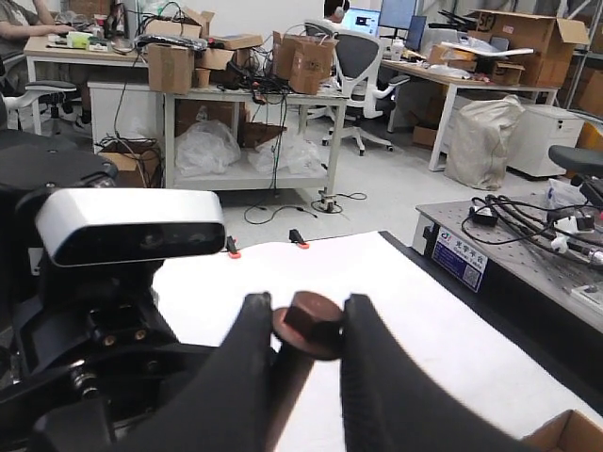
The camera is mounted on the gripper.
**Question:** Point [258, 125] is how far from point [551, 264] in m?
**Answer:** 2.64

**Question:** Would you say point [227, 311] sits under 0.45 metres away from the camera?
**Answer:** No

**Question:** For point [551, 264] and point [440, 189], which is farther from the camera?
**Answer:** point [440, 189]

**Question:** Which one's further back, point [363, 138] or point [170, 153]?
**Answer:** point [363, 138]

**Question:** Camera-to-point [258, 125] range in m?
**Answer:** 3.22

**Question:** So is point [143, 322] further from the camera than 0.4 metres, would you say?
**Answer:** No

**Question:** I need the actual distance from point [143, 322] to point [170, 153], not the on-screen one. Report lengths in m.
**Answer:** 2.45

